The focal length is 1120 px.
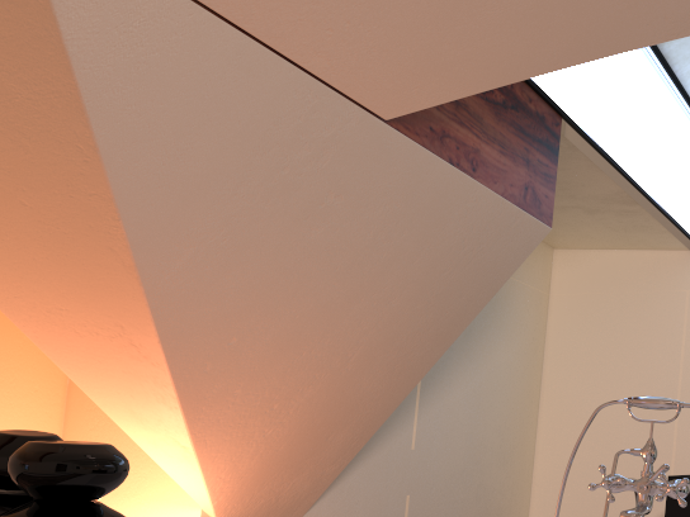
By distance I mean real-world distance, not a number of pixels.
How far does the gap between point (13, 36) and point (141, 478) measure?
1872 millimetres

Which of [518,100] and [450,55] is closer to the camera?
[450,55]

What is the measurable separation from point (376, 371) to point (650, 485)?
1012mm

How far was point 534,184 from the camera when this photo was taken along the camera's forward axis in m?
3.39

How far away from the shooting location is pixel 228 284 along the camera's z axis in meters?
2.51

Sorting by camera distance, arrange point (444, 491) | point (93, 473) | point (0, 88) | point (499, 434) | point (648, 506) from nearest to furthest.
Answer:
point (93, 473) < point (0, 88) < point (648, 506) < point (444, 491) < point (499, 434)

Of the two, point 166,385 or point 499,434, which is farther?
point 499,434

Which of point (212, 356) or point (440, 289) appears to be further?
point (440, 289)

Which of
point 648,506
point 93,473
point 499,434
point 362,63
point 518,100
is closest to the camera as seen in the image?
point 93,473

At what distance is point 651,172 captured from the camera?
4843mm

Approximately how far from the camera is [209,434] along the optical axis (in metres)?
2.92

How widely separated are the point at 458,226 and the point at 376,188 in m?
0.49

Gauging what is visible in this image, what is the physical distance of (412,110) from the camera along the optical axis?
251 centimetres

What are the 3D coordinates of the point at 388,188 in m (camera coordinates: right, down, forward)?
(0.11, -0.17, 2.70)

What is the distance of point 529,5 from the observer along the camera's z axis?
7.54 ft

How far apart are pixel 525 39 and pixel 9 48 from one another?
3.53 ft

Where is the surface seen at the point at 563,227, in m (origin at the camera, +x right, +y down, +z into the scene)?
(1.06, -0.15, 5.44)

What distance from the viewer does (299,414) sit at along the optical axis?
10.5ft

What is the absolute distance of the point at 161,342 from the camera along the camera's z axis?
97.9 inches

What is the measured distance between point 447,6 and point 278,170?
18.6 inches

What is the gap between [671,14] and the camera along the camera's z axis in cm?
254

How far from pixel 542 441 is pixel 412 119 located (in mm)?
3621

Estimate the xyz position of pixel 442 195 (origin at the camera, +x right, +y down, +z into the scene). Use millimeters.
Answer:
(249, -160, 2903)
